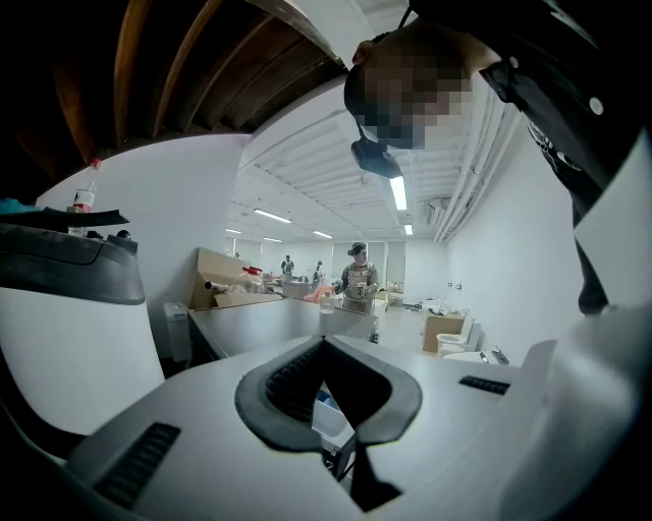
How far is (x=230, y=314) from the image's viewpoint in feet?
1.656

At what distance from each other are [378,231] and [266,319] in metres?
4.930

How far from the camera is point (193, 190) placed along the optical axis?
1.055 meters

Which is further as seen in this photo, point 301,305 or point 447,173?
point 447,173

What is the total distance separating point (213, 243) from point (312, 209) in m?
2.996

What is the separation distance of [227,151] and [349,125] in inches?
50.19

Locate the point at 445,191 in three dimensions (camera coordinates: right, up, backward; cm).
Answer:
(233.8, 131.7, -229.3)

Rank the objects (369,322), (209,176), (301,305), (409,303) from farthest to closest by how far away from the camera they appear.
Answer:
(409,303), (209,176), (301,305), (369,322)

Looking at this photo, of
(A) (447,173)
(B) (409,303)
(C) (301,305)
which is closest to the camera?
(C) (301,305)

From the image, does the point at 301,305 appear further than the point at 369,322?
Yes

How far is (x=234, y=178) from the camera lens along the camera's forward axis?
1411 mm

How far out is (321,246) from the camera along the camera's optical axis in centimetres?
482.7

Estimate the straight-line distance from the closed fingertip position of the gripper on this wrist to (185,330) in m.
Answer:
1.102

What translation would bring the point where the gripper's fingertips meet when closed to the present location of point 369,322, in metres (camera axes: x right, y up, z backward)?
(0.181, -0.191, -0.465)

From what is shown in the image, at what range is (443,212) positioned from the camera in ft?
8.593

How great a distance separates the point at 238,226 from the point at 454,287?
646.8 centimetres

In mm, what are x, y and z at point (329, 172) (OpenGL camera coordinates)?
(124, 1480, -2339)

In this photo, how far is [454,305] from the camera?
3.050m

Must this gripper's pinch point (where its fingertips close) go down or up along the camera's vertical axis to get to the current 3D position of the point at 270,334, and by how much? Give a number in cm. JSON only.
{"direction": "down", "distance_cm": 15.9}

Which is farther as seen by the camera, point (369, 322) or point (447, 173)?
point (447, 173)

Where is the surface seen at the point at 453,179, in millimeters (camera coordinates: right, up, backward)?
(2156, 1341, -1875)

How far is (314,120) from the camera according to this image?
1.103 metres

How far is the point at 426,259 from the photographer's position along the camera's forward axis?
13.953 ft

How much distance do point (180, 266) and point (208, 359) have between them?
46.95 inches

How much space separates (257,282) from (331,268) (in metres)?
3.714

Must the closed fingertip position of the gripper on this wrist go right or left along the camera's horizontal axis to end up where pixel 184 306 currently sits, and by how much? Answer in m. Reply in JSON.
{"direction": "left", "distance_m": 1.001}

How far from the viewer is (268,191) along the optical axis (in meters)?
3.060
